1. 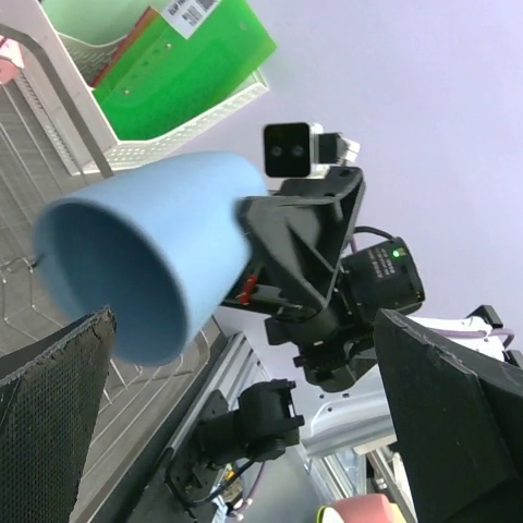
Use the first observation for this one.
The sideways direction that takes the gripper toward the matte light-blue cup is left.
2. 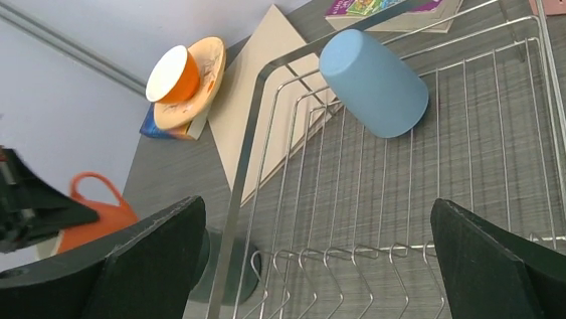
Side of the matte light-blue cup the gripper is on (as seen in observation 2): left
